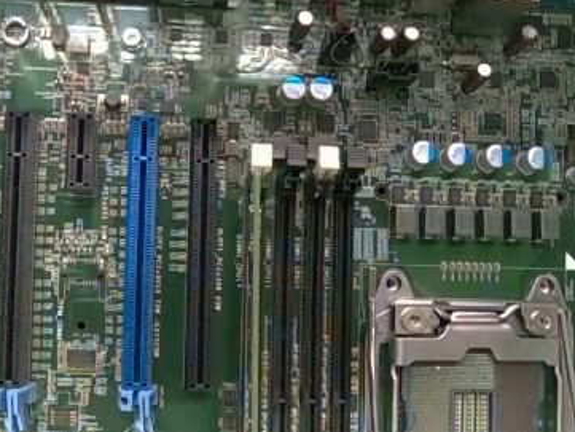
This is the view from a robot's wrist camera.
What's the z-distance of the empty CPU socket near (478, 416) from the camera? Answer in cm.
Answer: 22.0
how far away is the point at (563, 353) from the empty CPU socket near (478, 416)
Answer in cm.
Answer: 3.8
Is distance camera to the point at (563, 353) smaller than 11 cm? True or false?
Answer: false
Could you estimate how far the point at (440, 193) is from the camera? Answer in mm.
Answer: 231
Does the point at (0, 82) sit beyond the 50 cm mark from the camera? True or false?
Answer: false
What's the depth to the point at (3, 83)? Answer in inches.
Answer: 8.3
